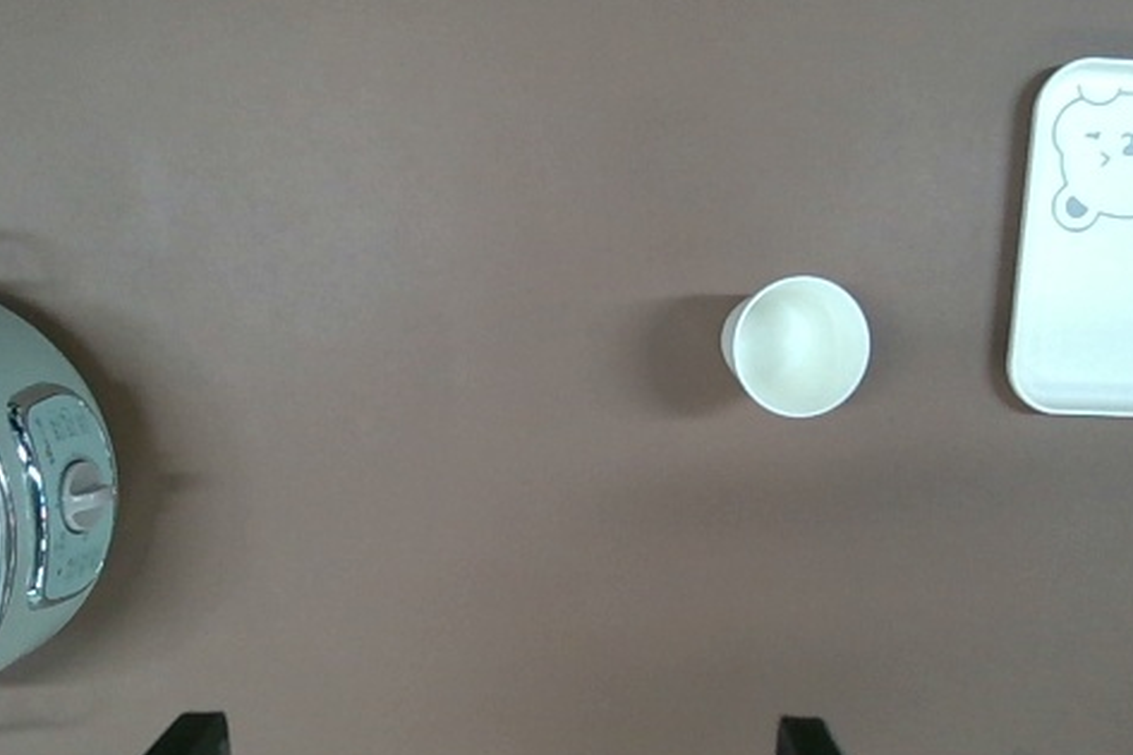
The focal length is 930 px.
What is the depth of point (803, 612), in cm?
62.0
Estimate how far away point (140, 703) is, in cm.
61.5
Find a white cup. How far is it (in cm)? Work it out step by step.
Location: (796, 339)
Edge pixels: (741, 383), (860, 311)
Size in the image = sqrt((860 - 741)**2 + (383 - 311)**2) = 139 px
Actual size ~ 8.7 cm
Depth = focal length * actual size / size in the image = 930 * 8.7 / 139 = 58.2 cm
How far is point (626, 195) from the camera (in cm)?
58.1
